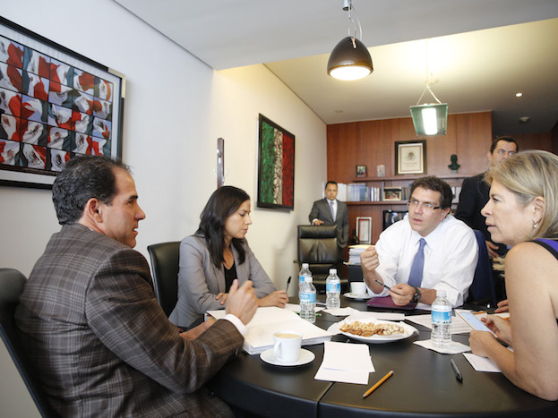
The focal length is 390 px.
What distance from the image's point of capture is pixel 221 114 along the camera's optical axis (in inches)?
143

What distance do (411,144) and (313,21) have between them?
4531mm

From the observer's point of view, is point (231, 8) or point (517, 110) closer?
point (231, 8)

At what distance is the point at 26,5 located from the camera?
1.89 metres

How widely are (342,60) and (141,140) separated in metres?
1.43

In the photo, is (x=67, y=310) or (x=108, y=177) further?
(x=108, y=177)

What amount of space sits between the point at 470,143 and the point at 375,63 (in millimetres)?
2896

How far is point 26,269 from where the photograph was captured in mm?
1918

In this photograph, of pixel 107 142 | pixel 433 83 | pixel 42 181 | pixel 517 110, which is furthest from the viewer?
pixel 517 110

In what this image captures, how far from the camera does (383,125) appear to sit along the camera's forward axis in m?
6.84

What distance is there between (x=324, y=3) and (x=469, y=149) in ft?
16.0

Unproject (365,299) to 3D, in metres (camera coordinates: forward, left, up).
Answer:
(2.02, -0.45, -0.47)

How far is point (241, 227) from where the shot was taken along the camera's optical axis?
7.42 feet

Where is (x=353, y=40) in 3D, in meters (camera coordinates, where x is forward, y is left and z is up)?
(2.31, -0.44, 1.00)

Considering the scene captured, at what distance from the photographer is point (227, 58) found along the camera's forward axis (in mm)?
3257

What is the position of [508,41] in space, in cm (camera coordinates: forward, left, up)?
(393, -231, 169)

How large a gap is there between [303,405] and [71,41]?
87.0 inches

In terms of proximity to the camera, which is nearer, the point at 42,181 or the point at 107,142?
the point at 42,181

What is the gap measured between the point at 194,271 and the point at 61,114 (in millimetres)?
1092

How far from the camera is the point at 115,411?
90 cm

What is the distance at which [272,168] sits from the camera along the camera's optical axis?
464 cm

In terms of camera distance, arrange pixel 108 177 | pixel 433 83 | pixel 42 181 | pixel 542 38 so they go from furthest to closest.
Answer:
pixel 433 83
pixel 542 38
pixel 42 181
pixel 108 177

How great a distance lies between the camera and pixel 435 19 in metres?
2.64
